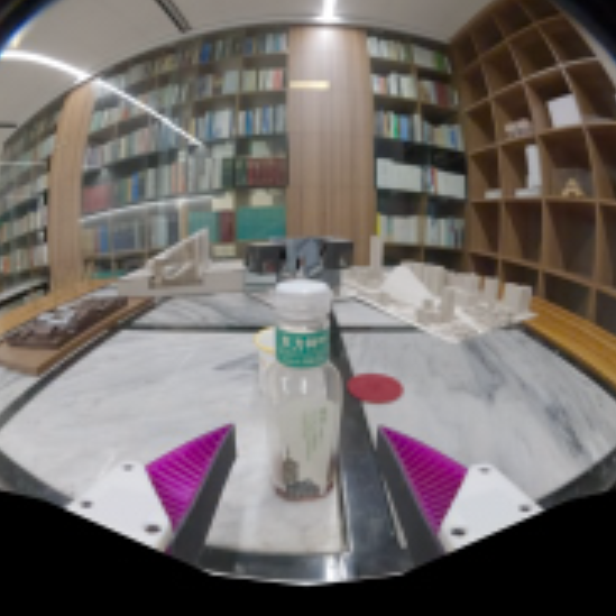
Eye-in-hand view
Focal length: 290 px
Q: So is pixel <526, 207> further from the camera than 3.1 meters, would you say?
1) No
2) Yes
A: 1
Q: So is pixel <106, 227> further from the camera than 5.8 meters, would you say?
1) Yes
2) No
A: 2
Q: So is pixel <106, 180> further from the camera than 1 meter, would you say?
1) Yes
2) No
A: 1
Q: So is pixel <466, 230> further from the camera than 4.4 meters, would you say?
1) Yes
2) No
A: 2
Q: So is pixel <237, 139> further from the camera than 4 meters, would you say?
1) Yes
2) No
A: 2
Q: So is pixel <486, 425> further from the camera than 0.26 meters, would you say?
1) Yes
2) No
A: 1
